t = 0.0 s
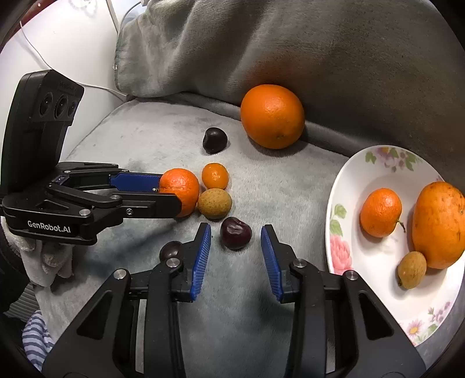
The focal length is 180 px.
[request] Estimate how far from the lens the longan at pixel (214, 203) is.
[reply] ~0.14 m
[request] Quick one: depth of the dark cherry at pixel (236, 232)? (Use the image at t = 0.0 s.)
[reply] ~0.12 m
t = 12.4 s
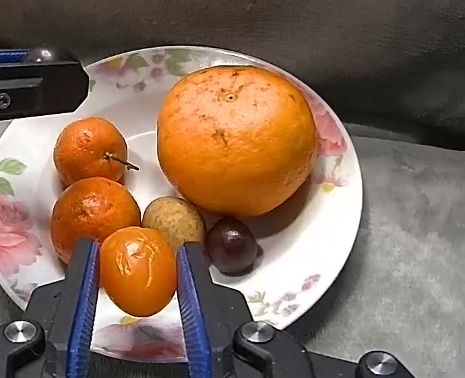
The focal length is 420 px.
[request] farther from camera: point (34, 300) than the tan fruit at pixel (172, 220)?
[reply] no
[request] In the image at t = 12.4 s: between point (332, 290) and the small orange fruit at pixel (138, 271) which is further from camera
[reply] point (332, 290)
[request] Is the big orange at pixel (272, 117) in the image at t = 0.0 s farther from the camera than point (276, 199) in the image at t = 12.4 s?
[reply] no
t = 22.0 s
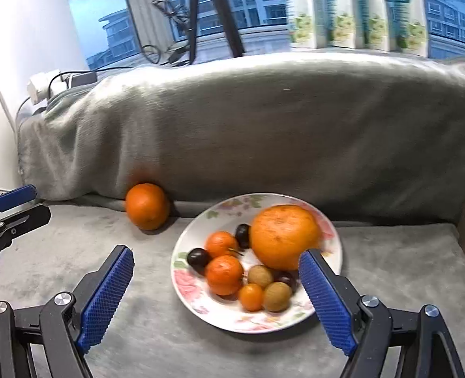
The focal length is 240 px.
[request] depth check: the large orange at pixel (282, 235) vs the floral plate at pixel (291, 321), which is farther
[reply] the large orange
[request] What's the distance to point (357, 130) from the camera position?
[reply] ~0.21 m
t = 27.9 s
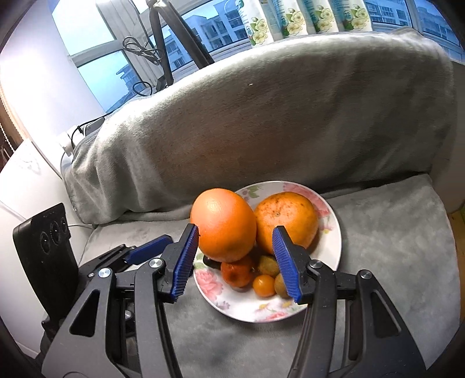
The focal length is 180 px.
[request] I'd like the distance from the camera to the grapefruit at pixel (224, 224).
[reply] ~0.15 m
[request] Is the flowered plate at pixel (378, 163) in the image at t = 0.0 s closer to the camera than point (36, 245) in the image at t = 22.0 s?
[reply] yes
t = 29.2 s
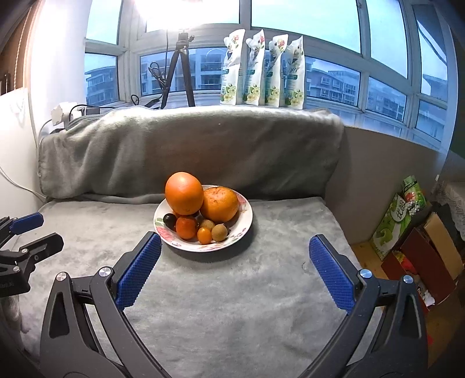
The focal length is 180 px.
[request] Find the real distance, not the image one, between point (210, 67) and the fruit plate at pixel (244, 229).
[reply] ~1.02 m
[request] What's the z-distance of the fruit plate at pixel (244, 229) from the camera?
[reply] ~0.28 m
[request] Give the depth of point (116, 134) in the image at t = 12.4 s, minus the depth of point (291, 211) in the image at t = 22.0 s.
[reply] -0.04 m
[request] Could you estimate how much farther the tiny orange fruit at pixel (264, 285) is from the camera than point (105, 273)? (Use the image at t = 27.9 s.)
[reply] ~0.09 m
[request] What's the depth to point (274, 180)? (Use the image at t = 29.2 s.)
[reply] ~0.38 m
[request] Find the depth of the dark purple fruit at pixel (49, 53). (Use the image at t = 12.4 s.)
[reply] ~0.14 m
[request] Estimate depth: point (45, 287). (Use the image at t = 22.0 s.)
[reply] ~0.27 m
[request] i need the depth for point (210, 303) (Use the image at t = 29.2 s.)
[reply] ~0.20 m
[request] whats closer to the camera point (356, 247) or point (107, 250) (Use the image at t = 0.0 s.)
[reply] point (356, 247)
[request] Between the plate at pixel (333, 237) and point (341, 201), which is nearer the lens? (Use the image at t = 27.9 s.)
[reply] the plate at pixel (333, 237)
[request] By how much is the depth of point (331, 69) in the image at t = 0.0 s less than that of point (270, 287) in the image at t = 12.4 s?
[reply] 0.05 m
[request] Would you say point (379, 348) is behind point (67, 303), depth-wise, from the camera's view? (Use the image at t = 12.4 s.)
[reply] yes
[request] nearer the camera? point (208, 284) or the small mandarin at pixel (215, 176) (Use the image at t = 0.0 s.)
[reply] point (208, 284)
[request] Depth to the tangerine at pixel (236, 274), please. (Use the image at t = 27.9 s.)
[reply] ~0.17 m
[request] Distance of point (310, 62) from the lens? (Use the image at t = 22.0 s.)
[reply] ~0.20 m
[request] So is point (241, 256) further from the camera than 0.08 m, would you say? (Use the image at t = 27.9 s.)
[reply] yes
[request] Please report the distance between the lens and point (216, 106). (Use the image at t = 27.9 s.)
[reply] ~0.16 m
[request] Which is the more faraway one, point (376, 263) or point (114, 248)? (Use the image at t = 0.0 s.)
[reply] point (114, 248)
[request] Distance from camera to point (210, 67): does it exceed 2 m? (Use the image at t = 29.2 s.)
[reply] no
